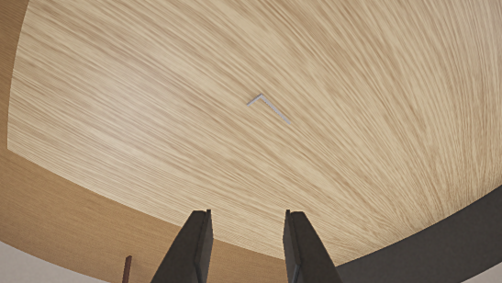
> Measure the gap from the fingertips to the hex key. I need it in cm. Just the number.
26.5
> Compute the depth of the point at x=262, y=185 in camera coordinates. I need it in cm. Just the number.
48.5
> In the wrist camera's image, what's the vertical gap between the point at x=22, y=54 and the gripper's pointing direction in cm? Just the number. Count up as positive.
9.7
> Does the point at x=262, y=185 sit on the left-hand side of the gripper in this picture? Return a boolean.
False
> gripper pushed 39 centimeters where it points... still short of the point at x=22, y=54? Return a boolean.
False
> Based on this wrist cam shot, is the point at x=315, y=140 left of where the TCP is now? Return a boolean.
False
